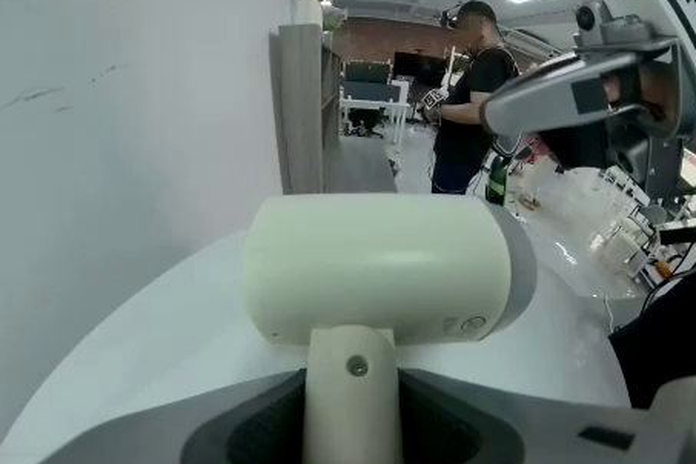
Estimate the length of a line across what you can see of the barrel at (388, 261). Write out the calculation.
Physical span ≈ 5.6 cm
Edges: (388, 195), (390, 330)
Span in the image = √((390 - 388)² + (330 - 195)²) = 135 px
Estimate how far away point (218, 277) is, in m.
0.18
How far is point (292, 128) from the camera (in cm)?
72.8
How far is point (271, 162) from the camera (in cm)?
74.4
